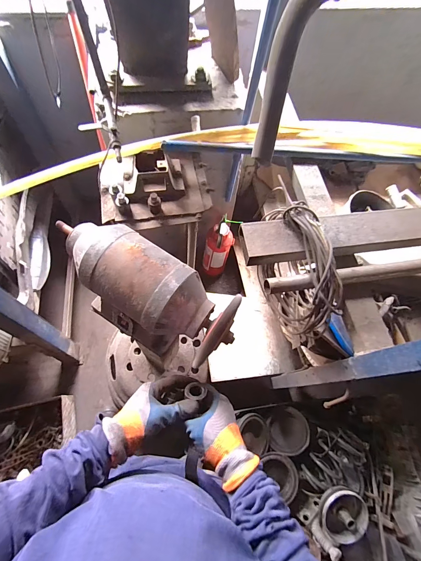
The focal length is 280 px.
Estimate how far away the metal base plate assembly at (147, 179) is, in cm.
86.1
